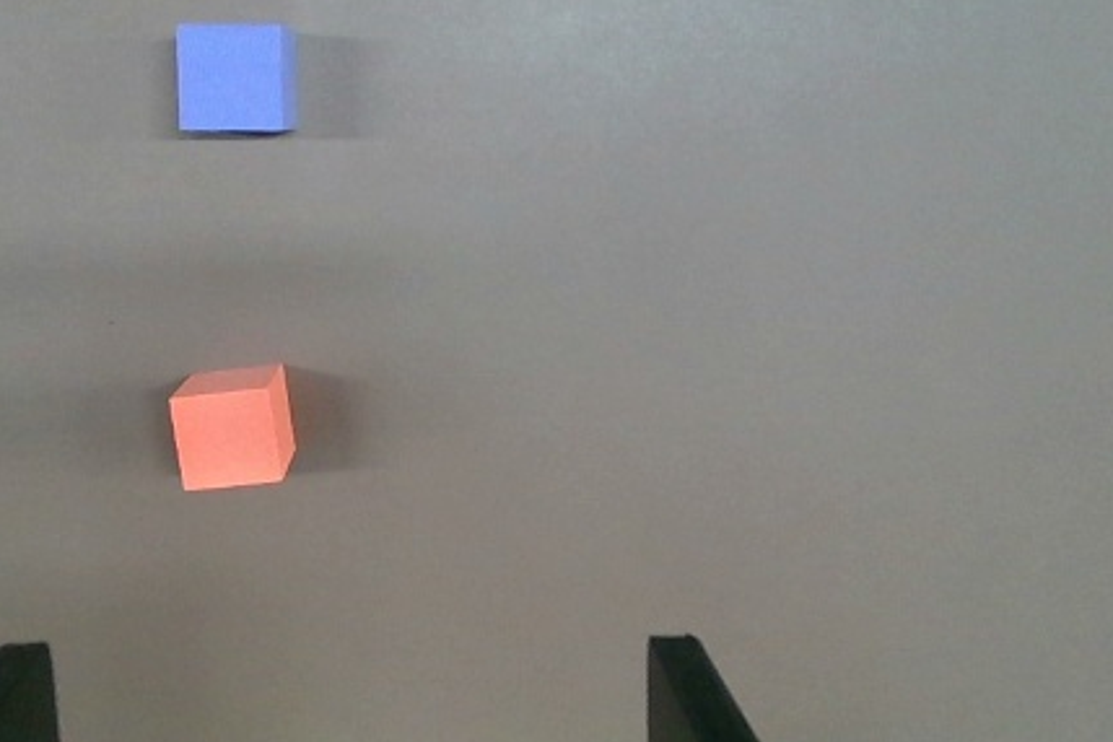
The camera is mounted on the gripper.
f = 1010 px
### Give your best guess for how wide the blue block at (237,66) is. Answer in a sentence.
The real-world width of the blue block at (237,66) is close to 2.5 inches.

